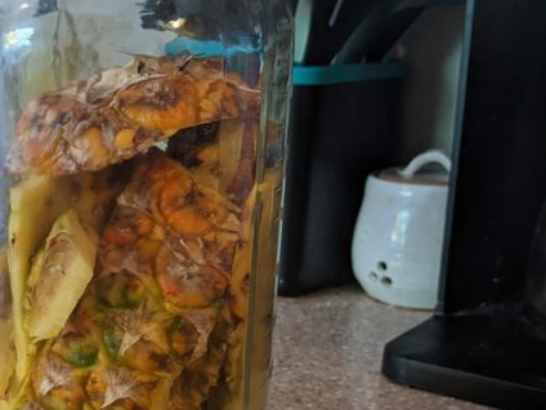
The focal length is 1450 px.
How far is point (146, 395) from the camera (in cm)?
56.1
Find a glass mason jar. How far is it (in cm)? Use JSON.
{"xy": [126, 138], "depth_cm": 53.8}
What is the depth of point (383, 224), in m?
0.831
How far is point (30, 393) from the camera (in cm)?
57.3
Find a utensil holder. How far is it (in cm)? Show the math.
Location: (334, 165)
Edges: (296, 295), (359, 66)
Apparent size = sqrt((359 - 296)**2 + (295 - 66)**2) = 238 px
Physical size ~ 13.9 cm
Depth = focal length * physical size / apparent size = 1450 * 13.9 / 238 = 84.7 cm
